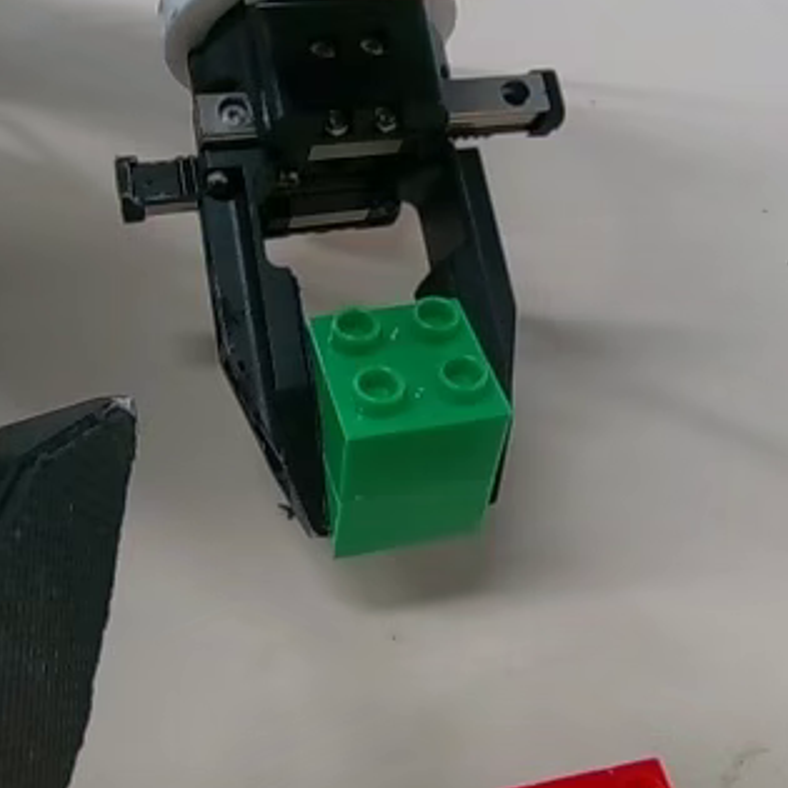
Q: Quick check: width of the green cube?
a: 0.033 m
b: 0.016 m
c: 0.068 m
d: 0.139 m
A: a
Q: Say the depth of the green cube.
a: 0.350 m
b: 0.500 m
c: 0.244 m
d: 0.171 m
A: d
